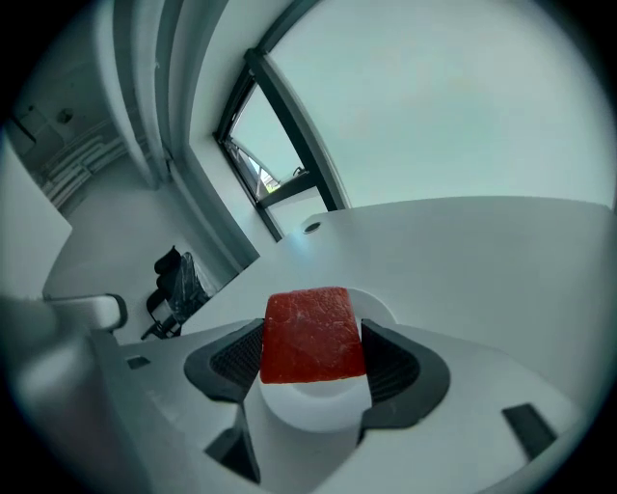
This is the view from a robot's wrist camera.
**Question:** So how far away from us is the spot at pixel [328, 235] in this picture?
**Answer:** About 36.3 cm.

**Question:** How far away from the viewer does the spot at pixel [322, 242] sit?
**Answer:** It's roughly 34.8 cm from the lens.

**Question:** Find which of the spot at pixel [400, 294] and the spot at pixel [395, 131] lies farther from the camera.
**Answer:** The spot at pixel [395, 131] is further.

